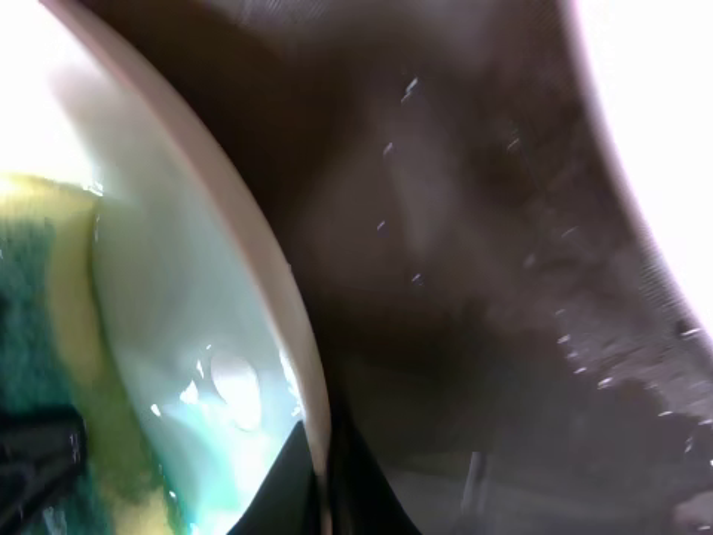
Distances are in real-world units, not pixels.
Input: Calculate the distance from the spot at pixel (x=174, y=131) to the spot at pixel (x=61, y=179).
Output: approx 1.1 inches
Input: Between the spot at pixel (x=519, y=410) and the spot at pixel (x=435, y=434), how far is it?
Output: 0.6 inches
Input: Can you tell how far the spot at pixel (x=351, y=241) is from the camera?
Output: That's 3.2 inches.
